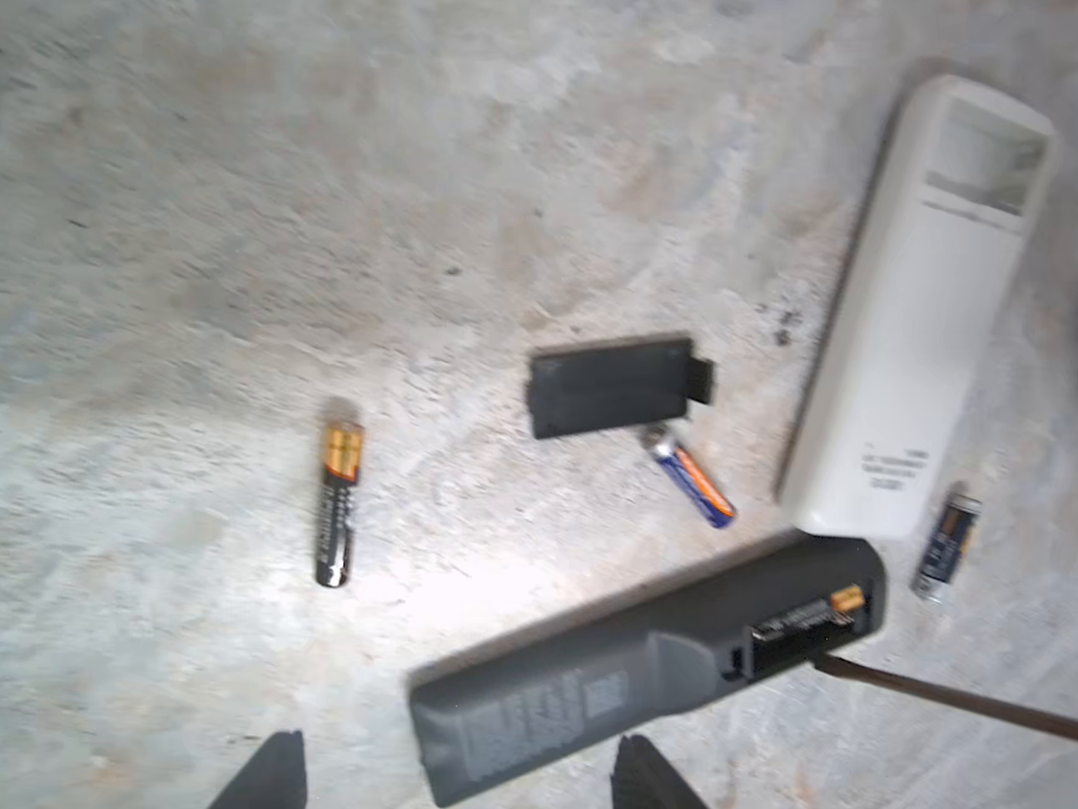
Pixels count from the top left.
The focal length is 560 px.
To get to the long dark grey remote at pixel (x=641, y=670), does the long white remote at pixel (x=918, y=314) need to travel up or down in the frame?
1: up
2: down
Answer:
2
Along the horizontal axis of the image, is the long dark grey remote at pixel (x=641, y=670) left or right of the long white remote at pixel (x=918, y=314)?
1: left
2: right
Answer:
1
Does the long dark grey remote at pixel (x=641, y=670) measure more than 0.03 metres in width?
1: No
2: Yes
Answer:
2
